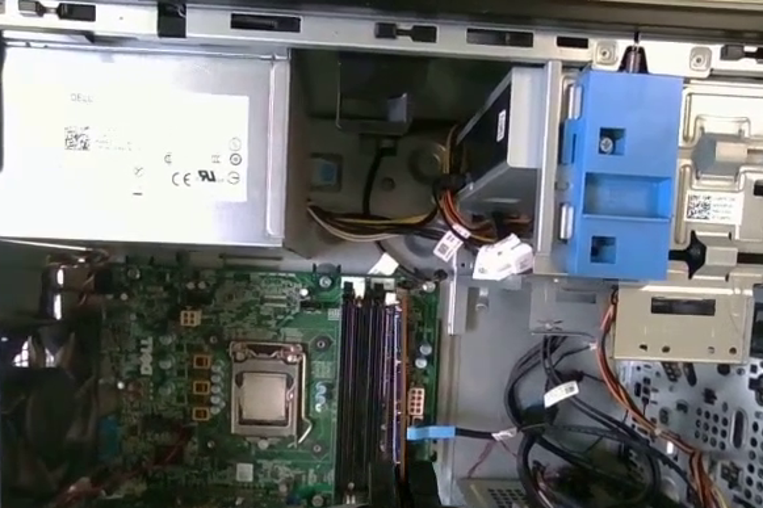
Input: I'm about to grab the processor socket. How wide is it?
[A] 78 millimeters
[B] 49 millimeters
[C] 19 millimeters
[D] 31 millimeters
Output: B
